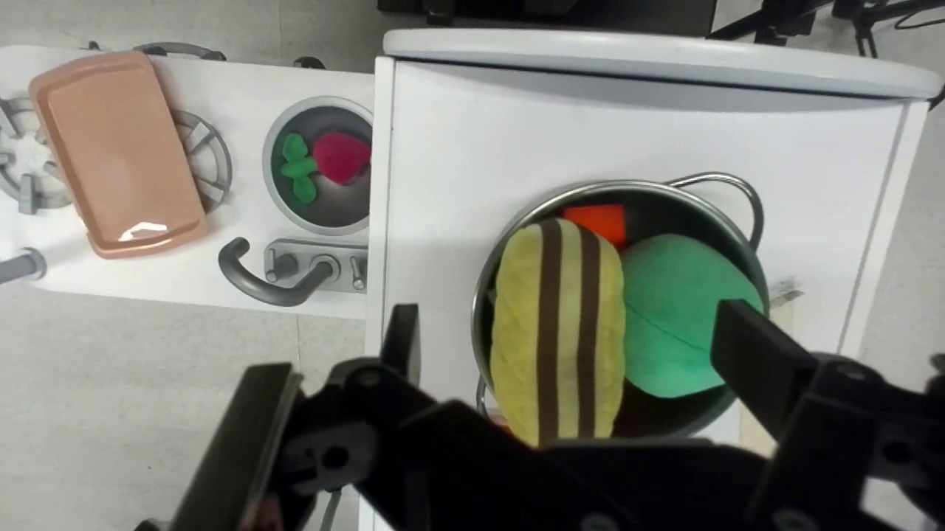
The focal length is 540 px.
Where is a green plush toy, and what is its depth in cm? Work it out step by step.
Pixel: (681, 316)
Edge pixels: (691, 238), (696, 393)
Size in the image = sqrt((696 - 691)**2 + (393 - 238)**2) = 155 px
Real size ~ 6.1 cm
Distance from the camera = focal length * real size / size in the image = 540 * 6.1 / 155 = 21.3 cm
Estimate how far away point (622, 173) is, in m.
0.264
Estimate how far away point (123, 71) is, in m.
0.616
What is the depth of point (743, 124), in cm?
25.4
